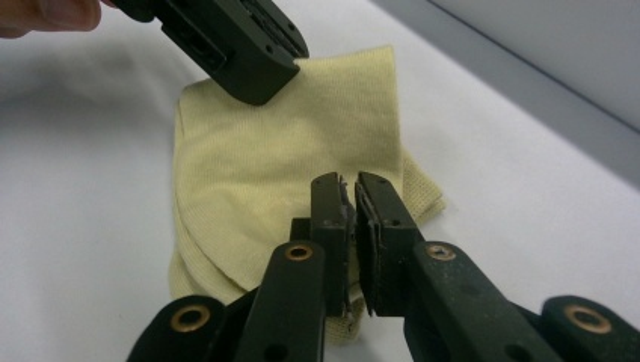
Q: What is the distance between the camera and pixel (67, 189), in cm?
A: 14.3 cm
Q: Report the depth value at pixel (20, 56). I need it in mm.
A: 189 mm
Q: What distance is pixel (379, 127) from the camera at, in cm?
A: 9.6 cm
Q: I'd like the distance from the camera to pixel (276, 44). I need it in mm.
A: 96 mm
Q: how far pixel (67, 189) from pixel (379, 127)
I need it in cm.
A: 13.9 cm
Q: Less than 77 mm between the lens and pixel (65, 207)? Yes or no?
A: No
